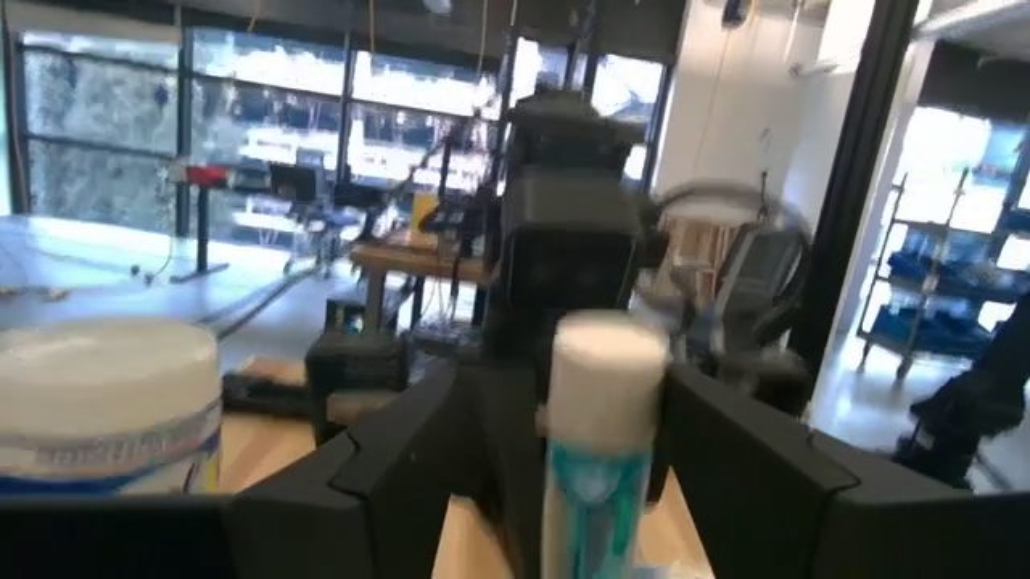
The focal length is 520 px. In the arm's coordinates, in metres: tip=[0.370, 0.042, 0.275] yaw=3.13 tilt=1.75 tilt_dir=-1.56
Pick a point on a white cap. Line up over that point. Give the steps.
White cap: at (105, 375)
Going straight down, the gripper lands at: (566, 385)
Error right in the image ≈ -0.203 m
Error up in the image ≈ 0.135 m
Image right, in the arm's axes = (cos(yaw), sin(yaw)) = (cos(3.13), sin(3.13)) = (-1.000, 0.012)
Image up, in the arm's axes = (-sin(yaw), cos(yaw)) = (-0.012, -1.000)
Move = error right * image right + error up * image up = -0.203 * (-1.000, 0.012) + 0.135 * (-0.012, -1.000) = (0.201, -0.137) m
New position = tip + move = (0.370, 0.042) + (0.201, -0.137) = (0.571, -0.095) m
Distance to move = sqrt(0.201^2 + (-0.137)^2) = 0.243 m
Lined up before moving (within 0.02 m)? 0.243 >= 0.02, so no
